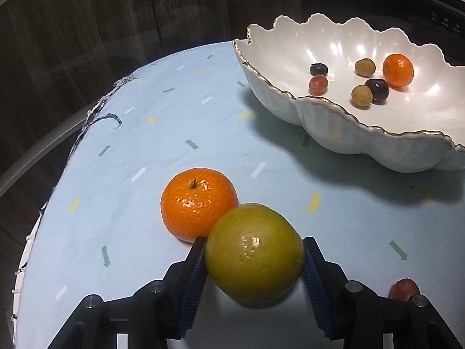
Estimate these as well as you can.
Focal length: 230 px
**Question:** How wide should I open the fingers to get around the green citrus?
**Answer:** I'd say 47 millimetres.

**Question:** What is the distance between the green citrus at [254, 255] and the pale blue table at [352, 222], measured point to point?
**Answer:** Estimated: 81 millimetres.

